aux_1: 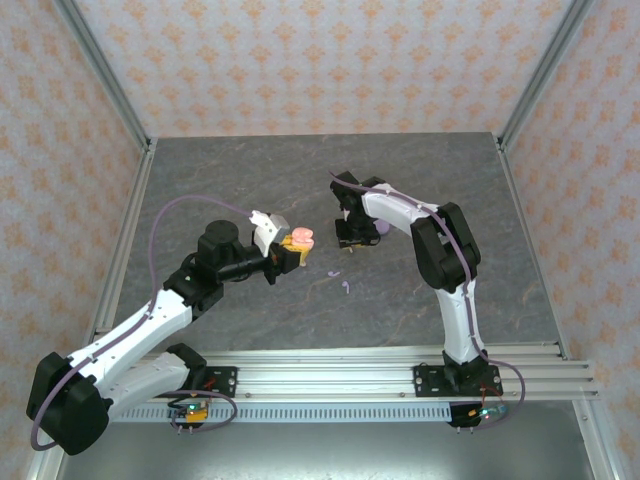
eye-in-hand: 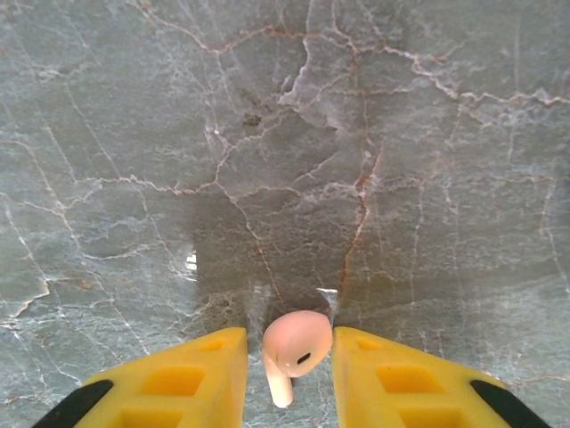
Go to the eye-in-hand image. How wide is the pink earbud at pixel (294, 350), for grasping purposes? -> 0.6 inches
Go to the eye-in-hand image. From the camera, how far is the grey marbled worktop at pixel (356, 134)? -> 2.8 inches
